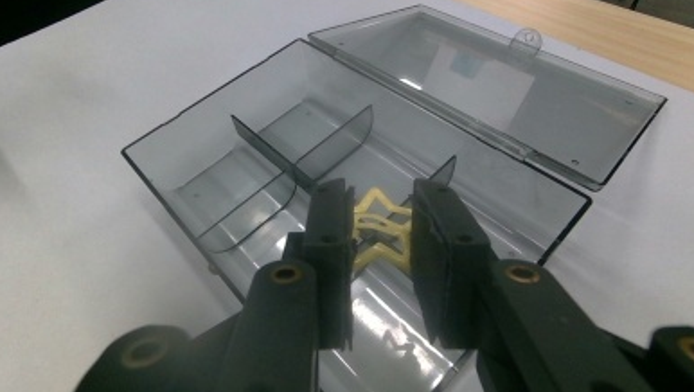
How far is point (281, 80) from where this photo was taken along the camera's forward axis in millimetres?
242

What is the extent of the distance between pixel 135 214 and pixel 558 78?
0.276 m

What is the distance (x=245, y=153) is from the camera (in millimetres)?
244

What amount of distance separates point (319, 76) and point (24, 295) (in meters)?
0.205

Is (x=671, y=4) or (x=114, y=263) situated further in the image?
(x=671, y=4)

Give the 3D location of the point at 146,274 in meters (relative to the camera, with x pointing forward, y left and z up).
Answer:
(0.205, 0.105, -0.041)

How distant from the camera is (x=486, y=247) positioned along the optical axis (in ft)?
0.239

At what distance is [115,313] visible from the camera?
7.63 inches

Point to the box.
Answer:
(216,108)

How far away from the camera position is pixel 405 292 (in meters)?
0.181

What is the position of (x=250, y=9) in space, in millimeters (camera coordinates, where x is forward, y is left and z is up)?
(346, 87, 168)

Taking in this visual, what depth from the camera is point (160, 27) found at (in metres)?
0.347

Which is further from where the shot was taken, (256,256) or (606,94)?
(606,94)

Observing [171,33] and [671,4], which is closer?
[171,33]

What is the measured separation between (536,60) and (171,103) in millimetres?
260

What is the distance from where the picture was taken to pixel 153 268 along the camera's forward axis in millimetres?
206

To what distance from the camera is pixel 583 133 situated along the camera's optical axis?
0.223 m

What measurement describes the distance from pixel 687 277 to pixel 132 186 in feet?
0.967

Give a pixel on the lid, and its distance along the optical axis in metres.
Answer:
(493, 81), 0.257 metres
